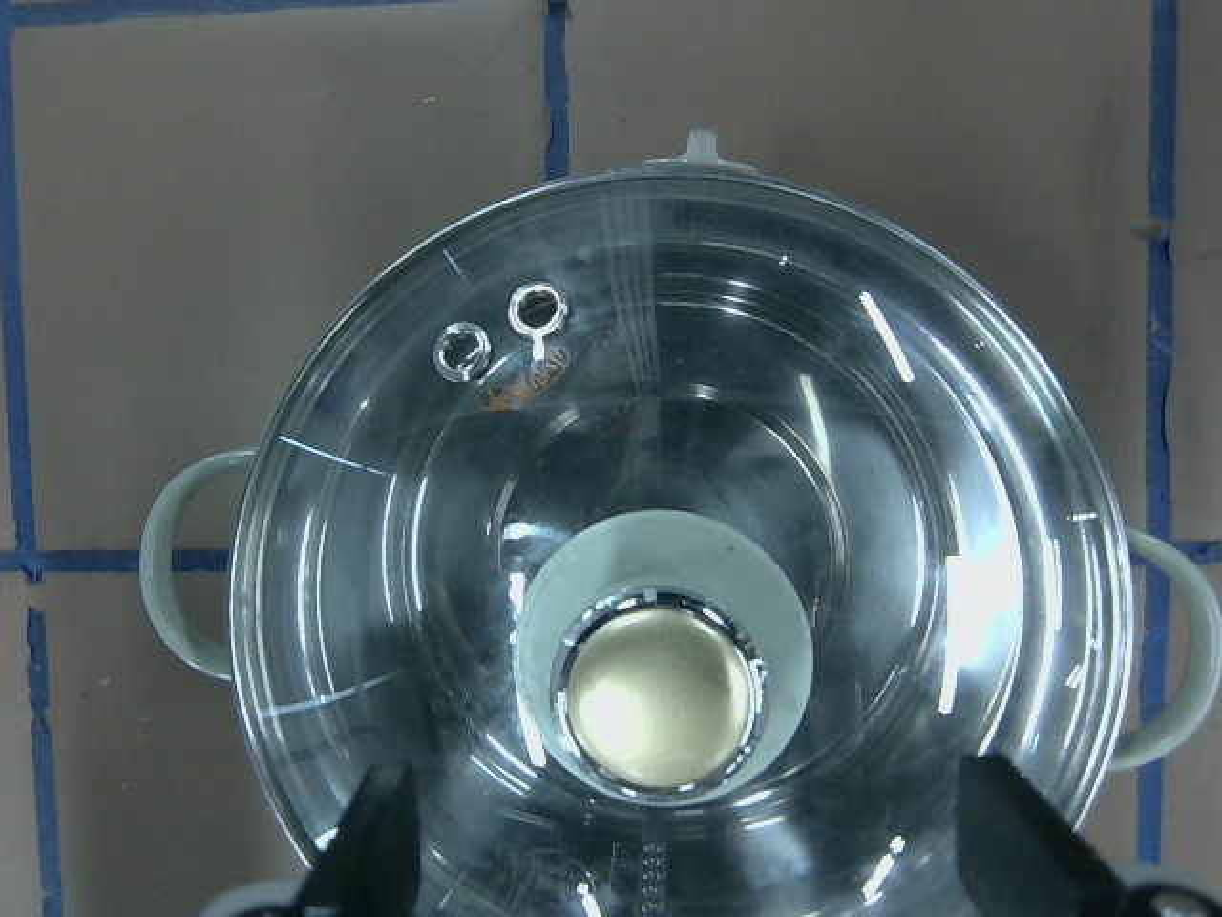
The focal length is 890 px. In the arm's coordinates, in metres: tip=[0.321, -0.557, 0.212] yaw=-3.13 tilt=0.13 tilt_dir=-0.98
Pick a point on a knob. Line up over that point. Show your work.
Knob: pixel (665, 703)
Where the gripper would land: (680, 745)
Error right in the image ~ -0.003 m
Error up in the image ~ 0.008 m
Image right, in the arm's axes = (cos(yaw), sin(yaw)) = (cos(-3.13), sin(-3.13)) = (-1.000, -0.012)
Image up, in the arm's axes = (-sin(yaw), cos(yaw)) = (0.012, -1.000)
Move = error right * image right + error up * image up = -0.003 * (-1.000, -0.012) + 0.008 * (0.012, -1.000) = (0.003, -0.008) m
Target = tip + move = (0.321, -0.557) + (0.003, -0.008) = (0.324, -0.565) m
Distance to move = sqrt(0.003**2 + (-0.008)**2) = 0.009 m
Lined up before the move (within 0.02 m)? 0.009 < 0.02, so yes
